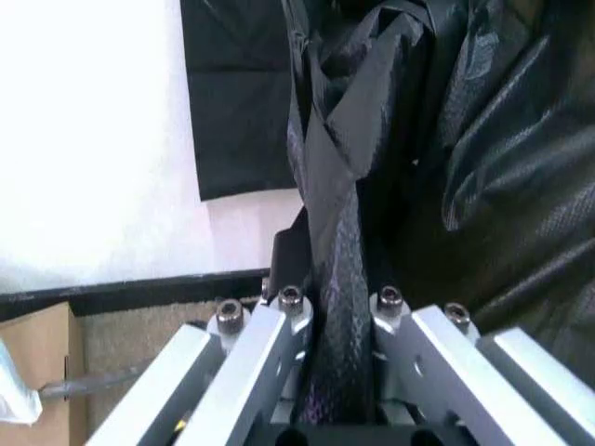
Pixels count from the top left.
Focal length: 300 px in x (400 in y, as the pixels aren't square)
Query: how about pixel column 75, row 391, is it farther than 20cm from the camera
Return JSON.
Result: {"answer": true}
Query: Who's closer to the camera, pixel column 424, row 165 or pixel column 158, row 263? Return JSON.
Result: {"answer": "pixel column 424, row 165"}
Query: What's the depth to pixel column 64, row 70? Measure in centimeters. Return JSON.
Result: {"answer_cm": 30.3}
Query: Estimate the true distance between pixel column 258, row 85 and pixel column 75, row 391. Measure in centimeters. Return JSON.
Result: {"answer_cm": 36.4}
